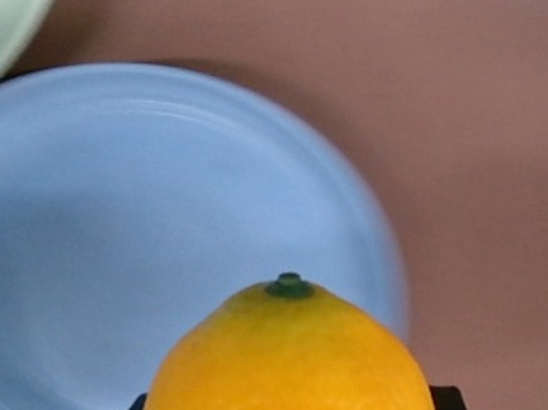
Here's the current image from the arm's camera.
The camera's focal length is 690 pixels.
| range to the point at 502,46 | 25.1 centimeters |
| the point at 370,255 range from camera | 25.8 centimeters |
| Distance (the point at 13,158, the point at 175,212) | 6.0 centimeters |
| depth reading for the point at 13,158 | 25.1 centimeters |
